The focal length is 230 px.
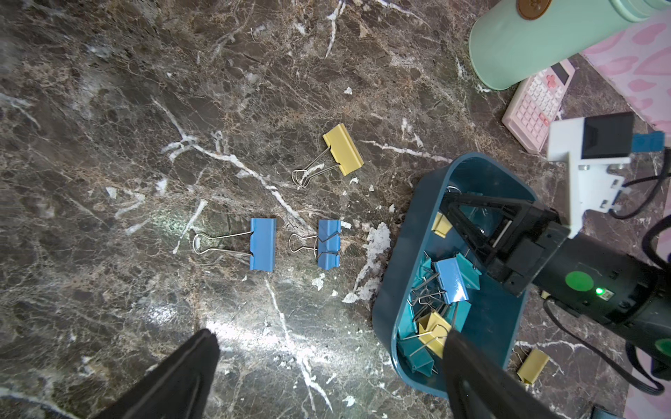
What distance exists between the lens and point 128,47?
218mm

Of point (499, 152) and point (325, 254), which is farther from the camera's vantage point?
point (499, 152)

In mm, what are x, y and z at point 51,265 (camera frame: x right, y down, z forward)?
(-236, 45, 200)

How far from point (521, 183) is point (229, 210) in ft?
1.100

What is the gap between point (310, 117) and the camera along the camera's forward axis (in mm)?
270

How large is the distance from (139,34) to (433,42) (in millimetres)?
344

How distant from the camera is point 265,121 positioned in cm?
25.5

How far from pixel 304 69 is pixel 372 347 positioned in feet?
1.056

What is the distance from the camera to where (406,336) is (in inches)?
11.17

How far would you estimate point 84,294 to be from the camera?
0.679 feet

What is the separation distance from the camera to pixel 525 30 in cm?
27.8

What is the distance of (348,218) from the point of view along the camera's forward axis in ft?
0.930

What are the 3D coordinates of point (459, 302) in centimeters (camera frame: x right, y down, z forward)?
(17.1, 11.4, 30.5)

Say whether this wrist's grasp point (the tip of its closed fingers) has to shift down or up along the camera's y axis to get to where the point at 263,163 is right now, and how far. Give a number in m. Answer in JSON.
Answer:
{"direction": "up", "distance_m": 0.096}

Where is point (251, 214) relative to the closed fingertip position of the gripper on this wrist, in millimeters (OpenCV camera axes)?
(-81, -45, 155)

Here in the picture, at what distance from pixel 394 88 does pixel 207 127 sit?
23.0 centimetres

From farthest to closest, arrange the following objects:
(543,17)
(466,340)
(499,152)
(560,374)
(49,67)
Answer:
(560,374)
(499,152)
(543,17)
(49,67)
(466,340)

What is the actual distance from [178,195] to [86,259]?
0.090m

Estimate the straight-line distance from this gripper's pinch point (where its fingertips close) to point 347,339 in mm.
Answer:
212

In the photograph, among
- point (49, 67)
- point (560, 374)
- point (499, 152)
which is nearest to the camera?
point (49, 67)

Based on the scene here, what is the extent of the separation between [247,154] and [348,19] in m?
0.200

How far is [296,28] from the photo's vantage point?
0.871 ft

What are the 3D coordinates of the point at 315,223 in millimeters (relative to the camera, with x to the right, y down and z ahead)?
(-14, 15, 271)

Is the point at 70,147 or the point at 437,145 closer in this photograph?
the point at 70,147

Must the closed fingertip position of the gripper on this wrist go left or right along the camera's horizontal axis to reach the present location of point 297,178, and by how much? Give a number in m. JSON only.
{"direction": "left", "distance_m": 0.034}

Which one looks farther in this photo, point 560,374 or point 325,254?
point 560,374

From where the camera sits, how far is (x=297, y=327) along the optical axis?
264mm
